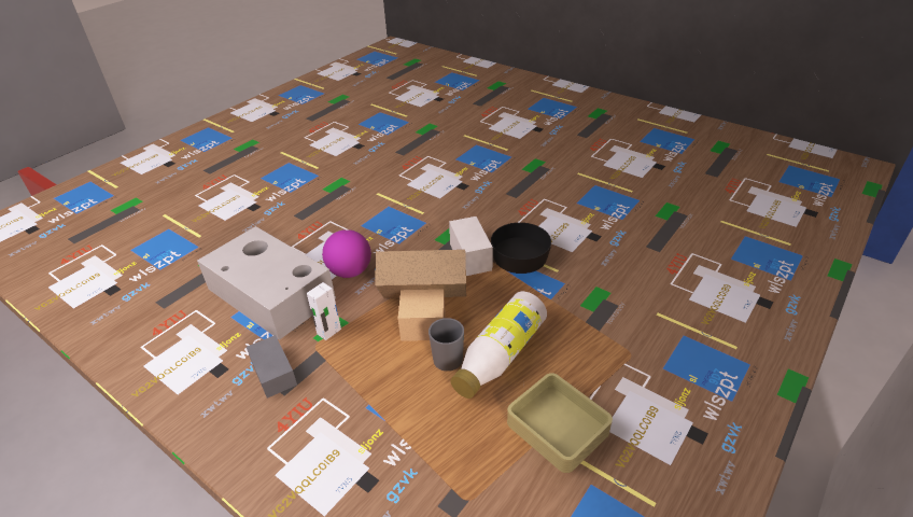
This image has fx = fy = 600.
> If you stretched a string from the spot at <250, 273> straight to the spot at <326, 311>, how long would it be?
0.12 m
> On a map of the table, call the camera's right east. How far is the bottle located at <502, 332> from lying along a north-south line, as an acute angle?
36 deg
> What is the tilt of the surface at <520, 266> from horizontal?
81 deg
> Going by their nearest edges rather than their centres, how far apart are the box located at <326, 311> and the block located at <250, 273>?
0.03 m
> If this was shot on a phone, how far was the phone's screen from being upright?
40 deg
